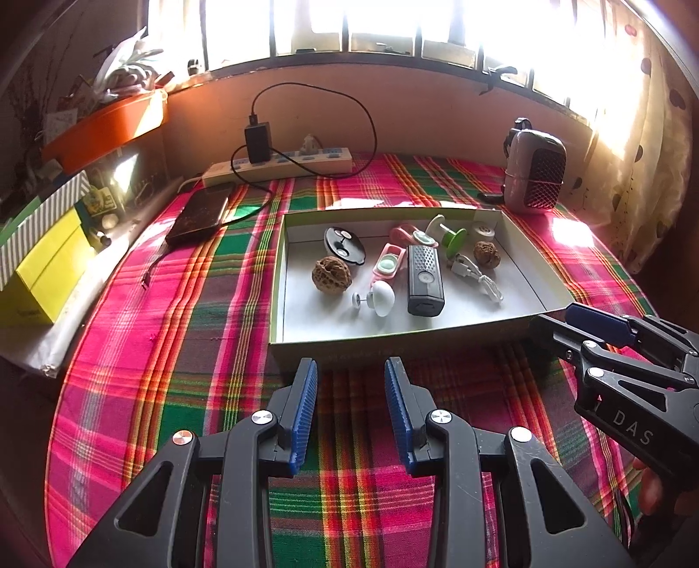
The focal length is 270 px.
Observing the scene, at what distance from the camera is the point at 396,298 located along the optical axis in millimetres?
217

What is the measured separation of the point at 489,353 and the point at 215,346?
0.208 metres

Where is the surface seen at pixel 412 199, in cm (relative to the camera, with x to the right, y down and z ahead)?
(8.6, -13.3, 34.5)

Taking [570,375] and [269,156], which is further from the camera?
[269,156]

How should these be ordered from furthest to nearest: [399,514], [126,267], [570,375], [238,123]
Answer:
[238,123] > [126,267] > [570,375] > [399,514]

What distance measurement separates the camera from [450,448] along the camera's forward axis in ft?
0.207

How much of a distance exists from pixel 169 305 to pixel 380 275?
0.194 metres

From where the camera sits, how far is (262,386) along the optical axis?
165mm

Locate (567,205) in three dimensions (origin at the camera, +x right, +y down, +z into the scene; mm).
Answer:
(467, -196, 412)

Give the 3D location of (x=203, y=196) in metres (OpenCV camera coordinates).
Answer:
(-0.224, -0.154, 0.348)

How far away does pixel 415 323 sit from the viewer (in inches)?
7.89

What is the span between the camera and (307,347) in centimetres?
15.0

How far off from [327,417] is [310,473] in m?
0.038

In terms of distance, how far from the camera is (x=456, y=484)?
0.163 feet

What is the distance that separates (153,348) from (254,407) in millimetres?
111

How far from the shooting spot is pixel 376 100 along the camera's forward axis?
0.421 metres

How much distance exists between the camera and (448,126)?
457 mm

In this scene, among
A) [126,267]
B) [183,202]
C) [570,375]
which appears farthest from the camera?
[183,202]

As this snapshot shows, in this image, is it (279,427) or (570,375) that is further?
(570,375)

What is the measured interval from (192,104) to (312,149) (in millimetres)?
290

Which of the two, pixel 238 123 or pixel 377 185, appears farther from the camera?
pixel 238 123

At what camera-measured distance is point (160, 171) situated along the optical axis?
0.413 metres

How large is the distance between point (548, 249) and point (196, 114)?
66.0 centimetres
